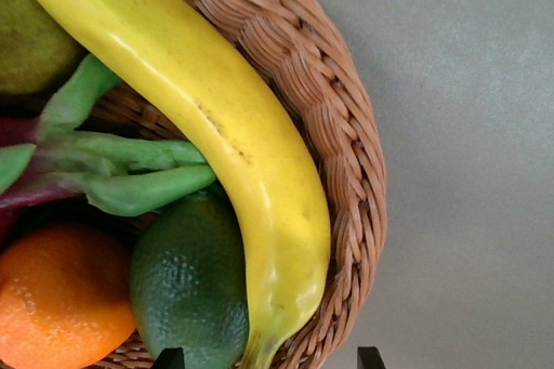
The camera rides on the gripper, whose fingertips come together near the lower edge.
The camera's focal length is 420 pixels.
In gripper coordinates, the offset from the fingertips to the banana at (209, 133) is 2.3 cm left, 9.0 cm up and 0.9 cm forward.
